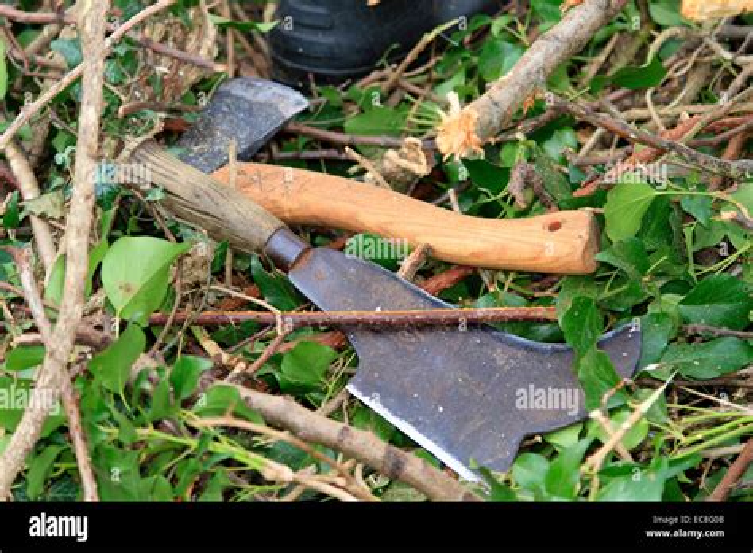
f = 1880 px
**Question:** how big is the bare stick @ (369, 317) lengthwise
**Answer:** 1.0 ft

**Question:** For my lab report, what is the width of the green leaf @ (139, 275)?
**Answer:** 0.2 ft

